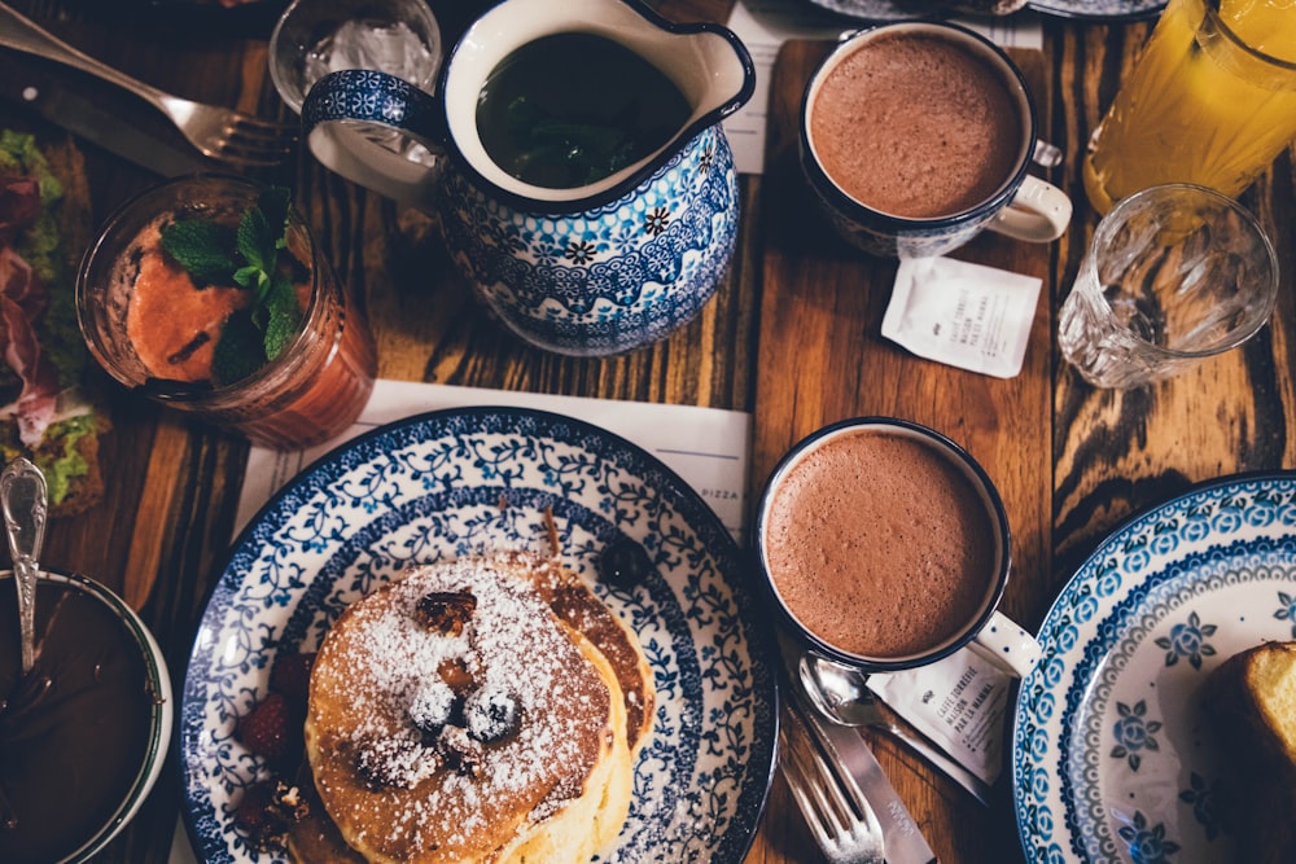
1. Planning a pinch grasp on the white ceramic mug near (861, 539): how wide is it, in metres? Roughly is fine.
Approximately 0.09 metres.
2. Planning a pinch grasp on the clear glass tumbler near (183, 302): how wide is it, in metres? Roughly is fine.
Approximately 0.09 metres.
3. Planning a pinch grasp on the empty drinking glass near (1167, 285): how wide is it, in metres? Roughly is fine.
Approximately 0.07 metres.
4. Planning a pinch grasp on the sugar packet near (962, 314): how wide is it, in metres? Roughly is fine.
Approximately 0.06 metres.
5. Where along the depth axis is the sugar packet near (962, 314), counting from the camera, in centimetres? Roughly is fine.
Approximately 58 centimetres.
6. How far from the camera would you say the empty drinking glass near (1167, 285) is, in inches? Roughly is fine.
23 inches, roughly.
